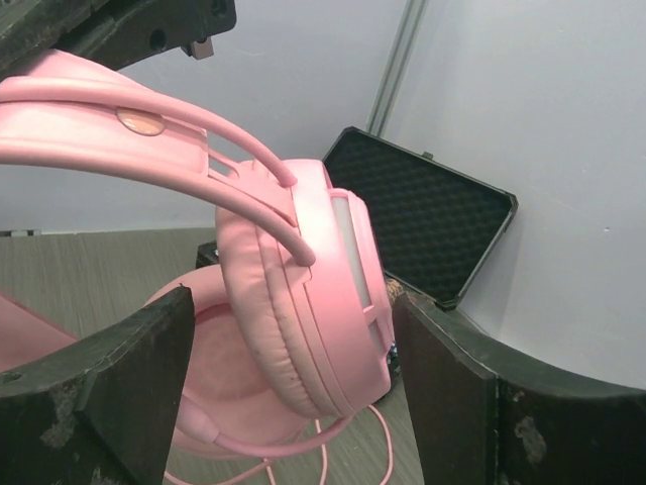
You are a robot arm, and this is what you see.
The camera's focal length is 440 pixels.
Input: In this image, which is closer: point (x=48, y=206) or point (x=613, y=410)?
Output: point (x=613, y=410)
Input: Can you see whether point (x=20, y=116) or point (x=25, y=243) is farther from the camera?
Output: point (x=25, y=243)
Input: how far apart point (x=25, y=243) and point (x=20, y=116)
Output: 25.3 inches
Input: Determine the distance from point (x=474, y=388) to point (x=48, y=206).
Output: 31.2 inches
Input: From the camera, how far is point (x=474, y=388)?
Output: 3.2 inches
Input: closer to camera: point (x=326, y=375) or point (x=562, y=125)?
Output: point (x=326, y=375)
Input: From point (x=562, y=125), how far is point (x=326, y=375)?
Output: 25.5 inches
